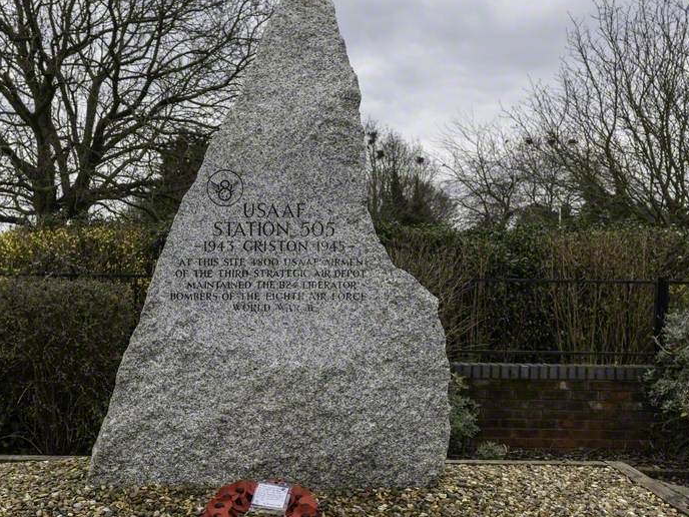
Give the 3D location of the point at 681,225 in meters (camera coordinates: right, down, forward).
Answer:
(5.86, -0.54, 13.40)

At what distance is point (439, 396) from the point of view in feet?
12.8

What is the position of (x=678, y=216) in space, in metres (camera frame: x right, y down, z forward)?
(5.90, -0.71, 13.63)

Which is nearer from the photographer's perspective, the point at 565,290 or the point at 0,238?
the point at 565,290

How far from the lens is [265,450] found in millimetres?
3782

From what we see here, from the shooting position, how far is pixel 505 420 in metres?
6.58

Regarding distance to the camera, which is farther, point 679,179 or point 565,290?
point 679,179

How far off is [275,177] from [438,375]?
1.36 m

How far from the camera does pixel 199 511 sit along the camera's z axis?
344 cm

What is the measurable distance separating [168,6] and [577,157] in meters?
8.31

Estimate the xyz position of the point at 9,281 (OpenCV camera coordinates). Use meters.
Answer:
(-2.66, 0.18, 5.69)

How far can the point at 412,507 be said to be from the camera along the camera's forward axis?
3.62m

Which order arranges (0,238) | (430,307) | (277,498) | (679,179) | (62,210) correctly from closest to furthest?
(277,498) → (430,307) → (0,238) → (62,210) → (679,179)

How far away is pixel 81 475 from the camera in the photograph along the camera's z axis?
3959 millimetres

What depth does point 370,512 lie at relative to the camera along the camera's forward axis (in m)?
3.54

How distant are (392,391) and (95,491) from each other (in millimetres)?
1628

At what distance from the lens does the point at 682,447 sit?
6459 millimetres

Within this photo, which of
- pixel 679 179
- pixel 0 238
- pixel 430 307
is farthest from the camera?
pixel 679 179

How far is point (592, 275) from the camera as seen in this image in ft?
25.2

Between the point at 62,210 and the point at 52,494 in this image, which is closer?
the point at 52,494

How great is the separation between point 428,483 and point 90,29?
11819 mm

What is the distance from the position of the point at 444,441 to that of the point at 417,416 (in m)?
0.22

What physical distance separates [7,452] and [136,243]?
3.41 metres
